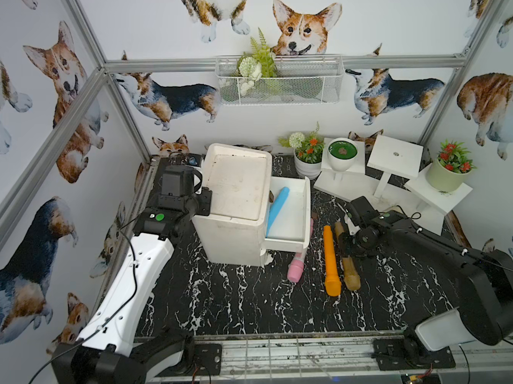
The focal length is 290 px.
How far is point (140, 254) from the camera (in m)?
0.475
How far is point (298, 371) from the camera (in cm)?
74.0
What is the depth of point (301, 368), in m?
0.741
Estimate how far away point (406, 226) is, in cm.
62.3
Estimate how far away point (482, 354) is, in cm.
77.2
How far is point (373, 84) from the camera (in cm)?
103.2
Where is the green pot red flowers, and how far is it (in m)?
(445, 174), 0.845 m
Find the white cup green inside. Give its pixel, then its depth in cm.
(342, 153), 92.5 cm
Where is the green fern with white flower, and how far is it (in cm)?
(250, 70), 83.5 cm
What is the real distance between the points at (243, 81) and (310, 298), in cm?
68.3
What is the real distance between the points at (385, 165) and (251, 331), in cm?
63.3
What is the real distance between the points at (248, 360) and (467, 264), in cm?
59.1
